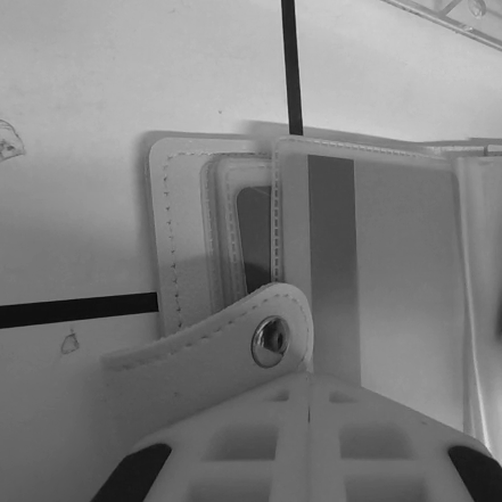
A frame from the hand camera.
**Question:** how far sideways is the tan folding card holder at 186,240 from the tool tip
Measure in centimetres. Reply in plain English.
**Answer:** Something like 2.6 cm left.

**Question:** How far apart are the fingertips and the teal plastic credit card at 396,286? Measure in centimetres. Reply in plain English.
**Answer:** It's 3.5 cm.

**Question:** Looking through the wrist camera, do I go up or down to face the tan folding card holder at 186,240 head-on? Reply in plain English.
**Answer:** Go up.

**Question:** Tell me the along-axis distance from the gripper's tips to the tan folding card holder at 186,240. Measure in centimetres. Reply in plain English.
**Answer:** Approx. 1.4 cm.

